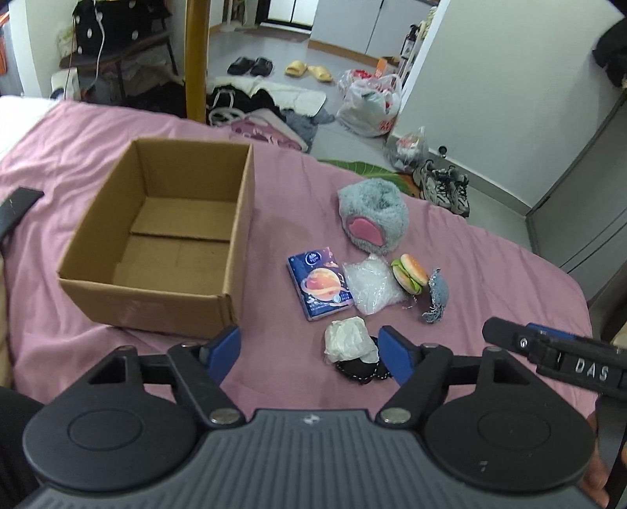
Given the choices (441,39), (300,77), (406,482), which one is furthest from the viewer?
(300,77)

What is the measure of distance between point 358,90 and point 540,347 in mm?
1317

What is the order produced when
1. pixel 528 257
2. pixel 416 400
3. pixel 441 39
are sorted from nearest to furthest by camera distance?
pixel 416 400 → pixel 528 257 → pixel 441 39

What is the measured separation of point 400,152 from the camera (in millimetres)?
1161

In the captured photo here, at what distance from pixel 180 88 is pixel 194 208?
101.1cm

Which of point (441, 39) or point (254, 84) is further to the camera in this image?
point (254, 84)

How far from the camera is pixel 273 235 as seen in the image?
1.156 ft

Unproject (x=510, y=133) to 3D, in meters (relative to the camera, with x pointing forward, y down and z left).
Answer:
(1.017, -0.587, -0.920)

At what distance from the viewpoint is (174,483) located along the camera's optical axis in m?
0.037

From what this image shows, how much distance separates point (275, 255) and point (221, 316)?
5.46 inches

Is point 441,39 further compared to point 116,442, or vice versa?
point 441,39

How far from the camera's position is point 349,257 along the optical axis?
0.359 meters

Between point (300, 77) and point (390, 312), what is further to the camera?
point (300, 77)

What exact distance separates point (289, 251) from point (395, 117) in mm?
1171

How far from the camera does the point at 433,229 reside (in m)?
0.409

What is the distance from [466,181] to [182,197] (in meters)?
1.150

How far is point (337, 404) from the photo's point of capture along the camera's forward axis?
0.254m

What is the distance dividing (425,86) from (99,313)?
4.319 feet

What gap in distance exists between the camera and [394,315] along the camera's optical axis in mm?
324

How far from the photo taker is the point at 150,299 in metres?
0.187

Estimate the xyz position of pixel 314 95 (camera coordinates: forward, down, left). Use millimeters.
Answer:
(1425, -911, -19)

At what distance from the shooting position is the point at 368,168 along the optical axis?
3.879 ft

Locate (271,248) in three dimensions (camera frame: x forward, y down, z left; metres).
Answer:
(0.342, -0.015, 0.046)
